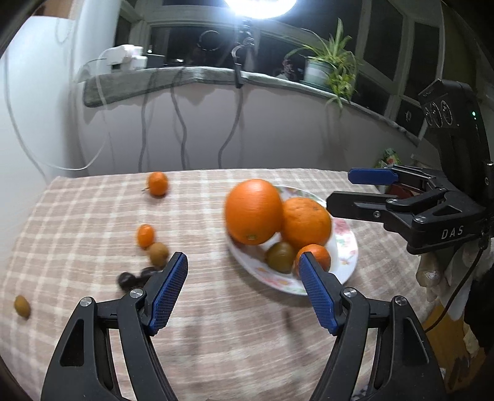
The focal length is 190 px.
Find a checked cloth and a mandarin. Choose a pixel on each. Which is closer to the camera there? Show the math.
Checked cloth: pixel (93, 216), depth ≈ 22.1 cm
Mandarin: pixel (158, 184), depth ≈ 26.7 cm
Compare the depths: 22.1 < 26.7
Closer: checked cloth
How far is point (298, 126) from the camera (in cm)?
54.4
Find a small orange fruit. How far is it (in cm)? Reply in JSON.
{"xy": [145, 235], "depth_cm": 20.2}
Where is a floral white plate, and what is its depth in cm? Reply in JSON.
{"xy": [347, 256], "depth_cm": 20.8}
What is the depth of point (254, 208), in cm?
17.6
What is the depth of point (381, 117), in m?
0.577
